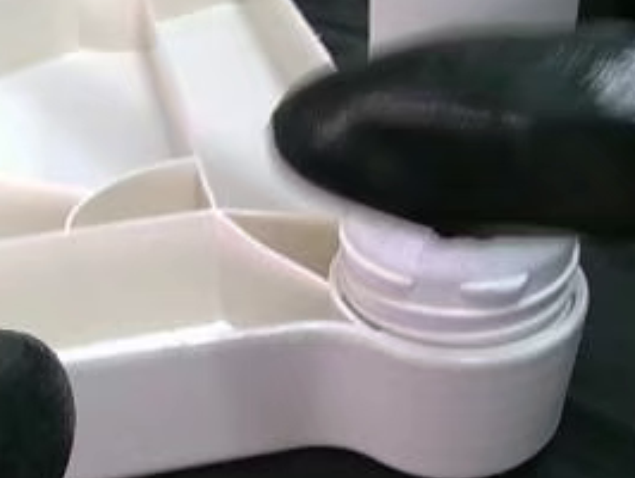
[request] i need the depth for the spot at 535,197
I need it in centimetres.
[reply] 11.5
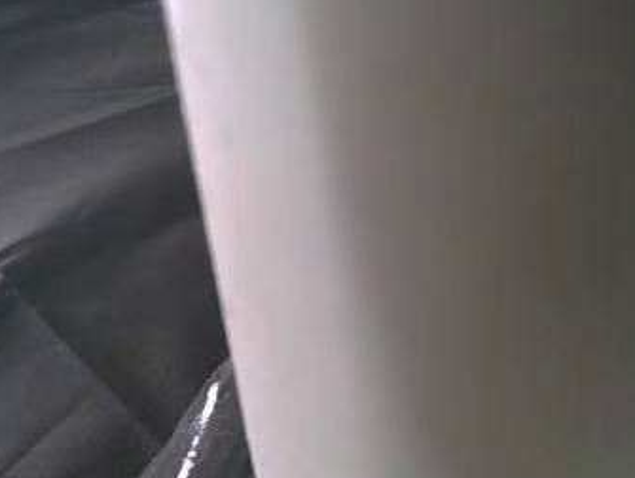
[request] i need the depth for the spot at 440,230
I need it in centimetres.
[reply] 4.8
